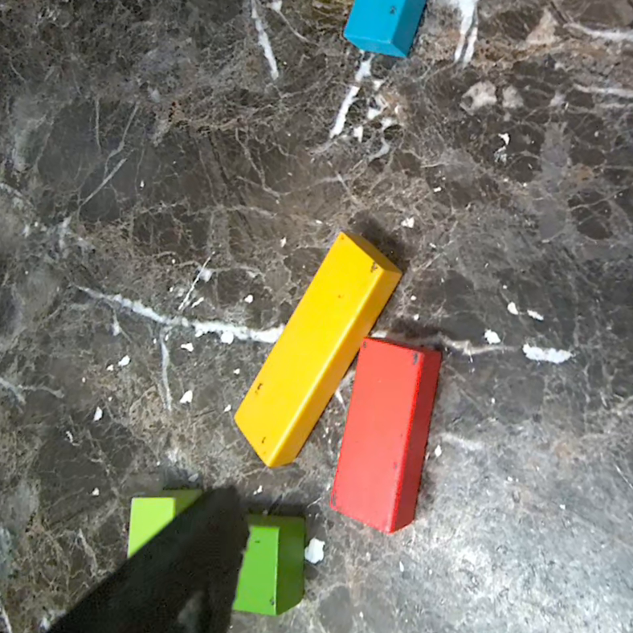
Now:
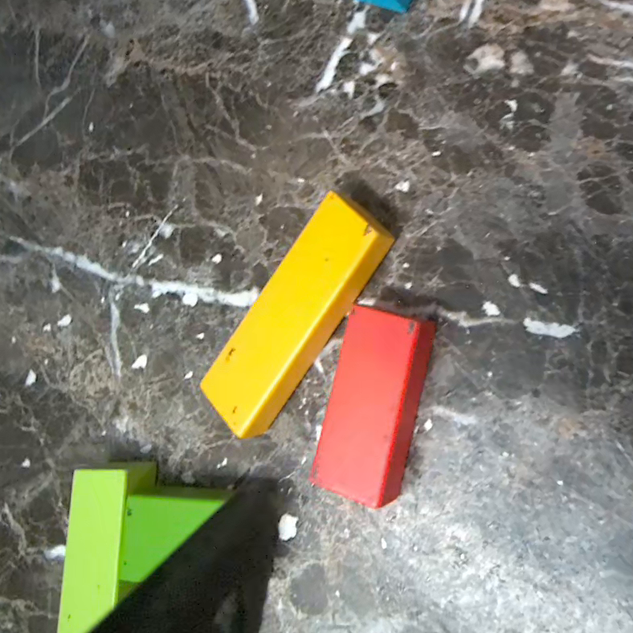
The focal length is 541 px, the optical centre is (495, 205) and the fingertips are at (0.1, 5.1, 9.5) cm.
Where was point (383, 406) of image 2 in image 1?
[393, 434]
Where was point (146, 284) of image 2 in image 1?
[190, 325]
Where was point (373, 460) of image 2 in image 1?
[386, 486]
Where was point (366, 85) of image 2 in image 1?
[373, 129]
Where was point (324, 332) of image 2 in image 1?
[341, 365]
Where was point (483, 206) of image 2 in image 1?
[481, 237]
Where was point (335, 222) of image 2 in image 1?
[345, 260]
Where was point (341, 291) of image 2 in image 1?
[353, 325]
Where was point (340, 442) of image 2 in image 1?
[355, 469]
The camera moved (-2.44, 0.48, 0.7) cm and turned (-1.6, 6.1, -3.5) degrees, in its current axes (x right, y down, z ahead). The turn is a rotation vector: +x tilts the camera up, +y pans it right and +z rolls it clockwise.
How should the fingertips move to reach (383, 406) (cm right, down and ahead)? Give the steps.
Match in image 1: (393, 434)
Lens distortion: small
Corrected for the turn = (393, 434) rotated by (1.6, -6.1, 3.5) degrees = (320, 414)
Shift in x = 320 - 383 = -63 px
Pixels from centre = 320 - 495 = -175 px
Depth = (focal length * move right - pixels from centre * move ahead) / shift = (541 * (-2.44) - (-175) * 0.7) / (-63) = (-1320.04 - (-122.5)) / (-63) = -1197.54 / (-63) = 19.0 cm
Right of the camera ~ -3.9 cm
Down from the camera ~ 6.6 cm
Offset = (right, down, depth) - fingertips = (-3.9, 6.6, 19.0) - (0.1, 5.1, 9.5) = (-4.0, 1.5, 9.5) cm
Would the fingertips close on that exact spot? no
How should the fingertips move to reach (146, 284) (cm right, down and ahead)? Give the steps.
Match in image 1: (190, 325)
Lens distortion: small
Corrected for the turn = (190, 325) rotated by (1.6, -6.1, 3.5) degrees = (104, 295)
Shift in x = 104 - 146 = -42 px
Pixels from centre = 104 - 495 = -391 px
Depth = (focal length * move right - pixels from centre * move ahead) / shift = (541 * (-2.44) - (-391) * 0.7) / (-42) = (-1320.04 - (-273.7)) / (-42) = -1046.34 / (-42) = 24.9 cm
Right of the camera ~ -16.0 cm
Down from the camera ~ 3.4 cm
Offset = (right, down, depth) - fingertips = (-16.0, 3.4, 24.9) - (0.1, 5.1, 9.5) = (-16.1, -1.7, 15.4) cm
Would the fingertips close on that exact spot? no
